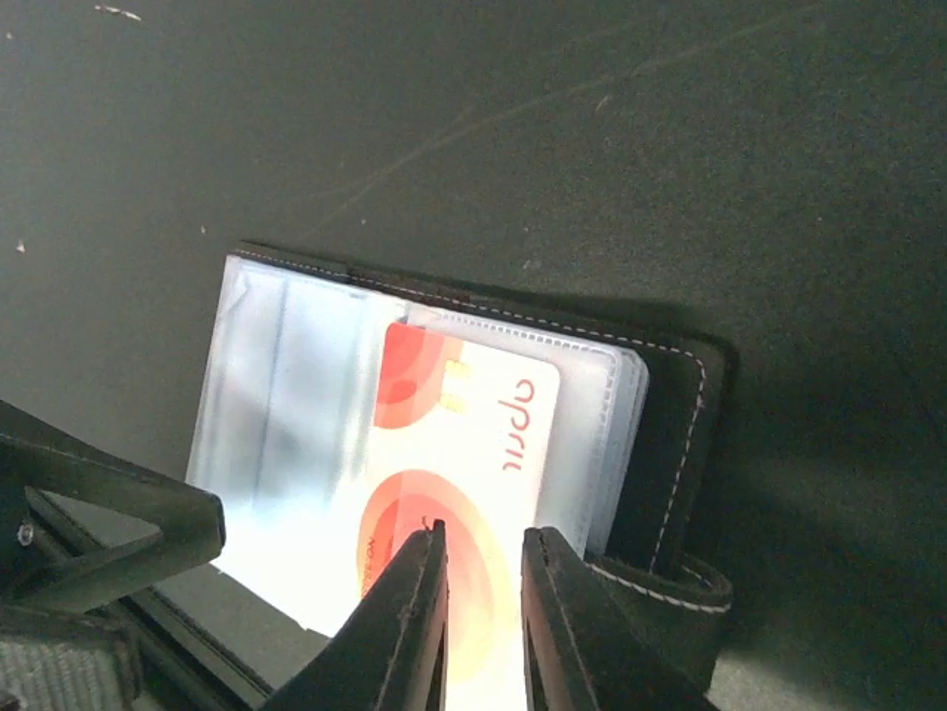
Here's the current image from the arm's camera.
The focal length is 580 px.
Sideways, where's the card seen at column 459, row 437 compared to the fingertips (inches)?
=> left: 0.2 inches
